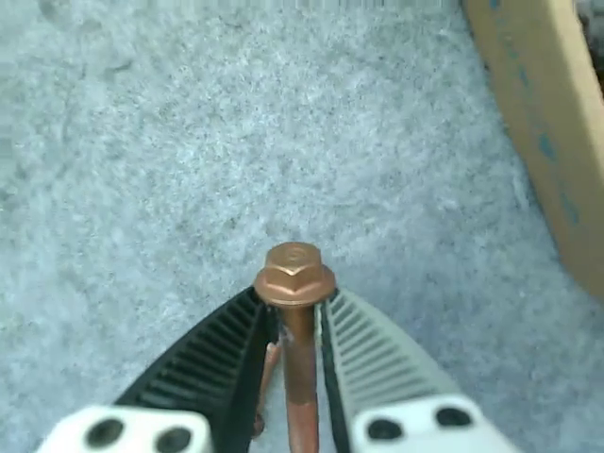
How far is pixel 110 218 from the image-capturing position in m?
0.172

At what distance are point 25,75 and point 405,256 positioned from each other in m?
0.160

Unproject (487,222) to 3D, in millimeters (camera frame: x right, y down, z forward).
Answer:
(71, -1, 164)

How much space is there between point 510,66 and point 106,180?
14.7cm

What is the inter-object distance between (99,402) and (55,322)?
4.3 centimetres

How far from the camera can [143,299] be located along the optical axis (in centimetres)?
18.1

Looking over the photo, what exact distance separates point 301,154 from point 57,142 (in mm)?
95

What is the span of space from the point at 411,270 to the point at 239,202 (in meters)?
0.074

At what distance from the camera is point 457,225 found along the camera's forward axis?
0.541ft

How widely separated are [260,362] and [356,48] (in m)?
0.109

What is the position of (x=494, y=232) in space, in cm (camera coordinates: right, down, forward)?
(7.5, 0.3, 16.5)

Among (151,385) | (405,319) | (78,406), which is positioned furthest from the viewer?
(78,406)

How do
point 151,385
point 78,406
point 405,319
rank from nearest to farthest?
1. point 151,385
2. point 405,319
3. point 78,406

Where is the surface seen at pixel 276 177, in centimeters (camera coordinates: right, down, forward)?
(-1.0, -1.8, 16.4)

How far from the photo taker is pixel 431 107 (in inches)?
6.03

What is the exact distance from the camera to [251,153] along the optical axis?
161 mm

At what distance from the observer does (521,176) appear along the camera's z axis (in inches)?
6.21

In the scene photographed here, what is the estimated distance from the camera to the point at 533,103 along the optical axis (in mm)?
121

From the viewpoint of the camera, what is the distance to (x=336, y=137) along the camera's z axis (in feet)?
0.518

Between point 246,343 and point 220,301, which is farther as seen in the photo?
point 220,301

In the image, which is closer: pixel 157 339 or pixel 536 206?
pixel 536 206

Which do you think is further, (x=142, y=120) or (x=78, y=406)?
(x=78, y=406)

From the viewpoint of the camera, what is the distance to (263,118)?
158mm
